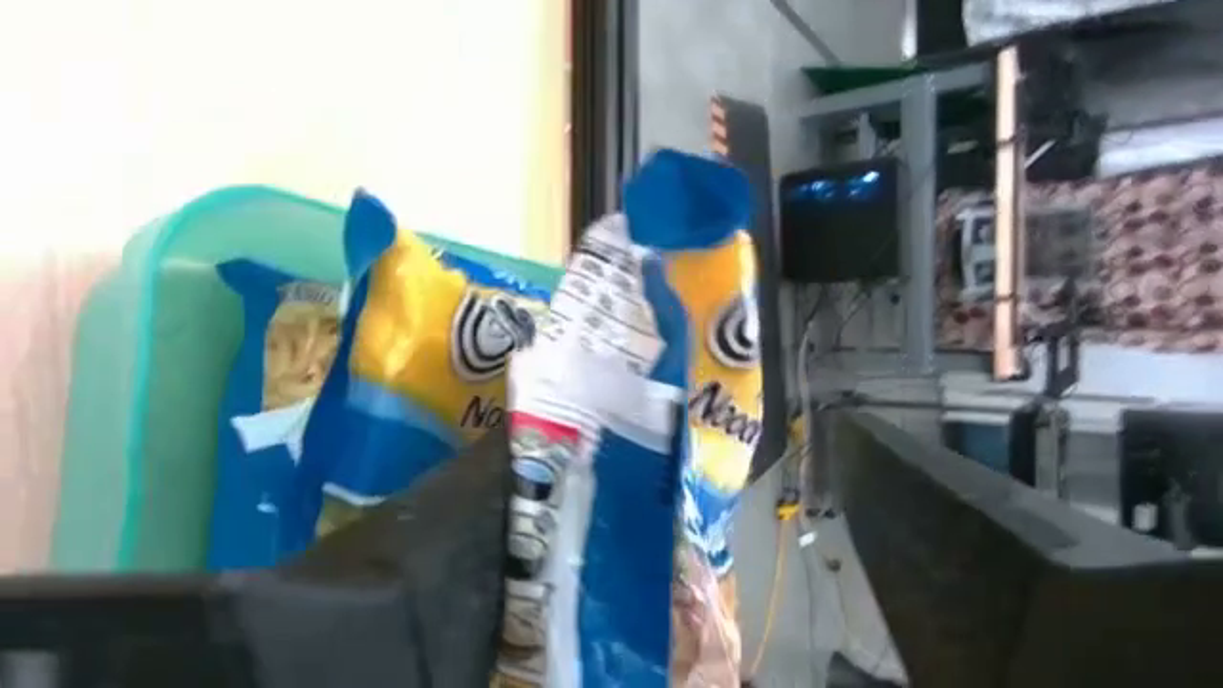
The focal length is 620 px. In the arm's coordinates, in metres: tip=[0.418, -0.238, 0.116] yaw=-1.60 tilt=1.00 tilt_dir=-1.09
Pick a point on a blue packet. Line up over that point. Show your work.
Blue packet: pixel (641, 327)
Where the gripper would land: (671, 449)
Offset right in the picture ≈ -0.014 m
Offset up in the picture ≈ 0.021 m
Picture right, in the arm's axes = (cos(yaw), sin(yaw)) = (cos(-1.60), sin(-1.60)) = (-0.029, -1.000)
Picture up, in the arm's axes = (-sin(yaw), cos(yaw)) = (1.000, -0.029)
Move = offset right × picture right + offset up × picture up = -0.014 × (-0.029, -1.000) + 0.021 × (1.000, -0.029) = (0.021, 0.013) m
Target = tip + move = (0.418, -0.238) + (0.021, 0.013) = (0.439, -0.225) m
Length of the move = √(0.021² + 0.013²) = 0.025 m
Lined up already (within 0.02 m)? 0.025 ≥ 0.02, so no
